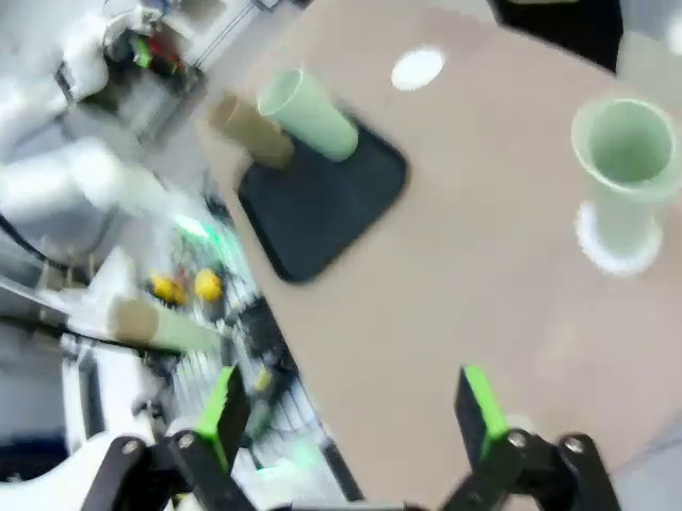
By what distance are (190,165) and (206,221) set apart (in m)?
2.15

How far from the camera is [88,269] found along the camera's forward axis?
3.08 m

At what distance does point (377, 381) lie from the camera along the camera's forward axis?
45.3cm

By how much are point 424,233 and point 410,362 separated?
0.16 meters

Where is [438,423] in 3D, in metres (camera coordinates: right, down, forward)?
(0.104, 0.170, 0.396)

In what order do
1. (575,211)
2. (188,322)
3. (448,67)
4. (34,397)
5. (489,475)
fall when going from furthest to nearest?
(34,397) → (188,322) → (448,67) → (575,211) → (489,475)

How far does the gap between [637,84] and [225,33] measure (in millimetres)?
3676

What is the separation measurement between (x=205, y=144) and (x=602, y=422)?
3.255 feet

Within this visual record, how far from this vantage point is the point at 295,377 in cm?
69.0

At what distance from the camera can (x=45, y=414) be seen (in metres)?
1.71

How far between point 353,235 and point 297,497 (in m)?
0.41

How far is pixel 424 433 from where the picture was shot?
15.75 inches

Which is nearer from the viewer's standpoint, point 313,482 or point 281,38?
point 313,482

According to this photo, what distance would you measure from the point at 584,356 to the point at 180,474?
37.9cm

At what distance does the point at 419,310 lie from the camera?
453 millimetres

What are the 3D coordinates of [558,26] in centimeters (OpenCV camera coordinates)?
(45.7, -52.0, 61.0)

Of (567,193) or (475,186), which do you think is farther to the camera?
(475,186)

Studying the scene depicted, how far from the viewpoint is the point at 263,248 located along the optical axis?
62.4 centimetres

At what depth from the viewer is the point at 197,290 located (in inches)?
35.30

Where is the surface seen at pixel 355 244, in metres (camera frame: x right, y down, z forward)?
(0.015, -0.036, 0.538)

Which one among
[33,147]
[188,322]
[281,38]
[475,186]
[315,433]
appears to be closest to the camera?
[475,186]

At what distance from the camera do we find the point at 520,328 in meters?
0.38

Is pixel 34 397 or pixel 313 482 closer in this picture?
pixel 313 482
